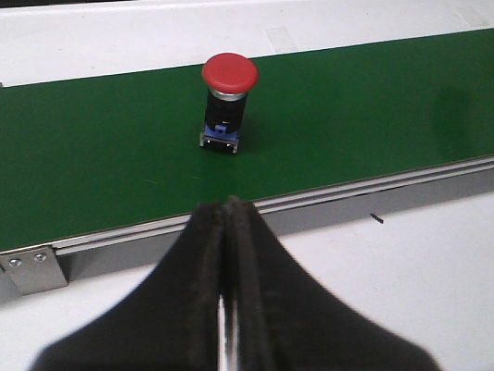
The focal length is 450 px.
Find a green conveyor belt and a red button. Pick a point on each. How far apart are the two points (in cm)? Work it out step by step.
Green conveyor belt: at (36, 163), depth: about 33.7 cm
Red button: at (229, 72), depth: about 29.9 cm
Difference in the image plane: about 15.6 cm
Depth difference = 33.7 - 29.9 = 3.8 cm
Straight-line distance = sqrt(difference in the image plane^2 + depth difference^2) = sqrt(15.6^2 + 3.8^2) = 16.1 cm
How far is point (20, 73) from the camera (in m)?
0.482
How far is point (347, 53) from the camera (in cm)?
44.5
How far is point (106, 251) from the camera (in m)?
0.371
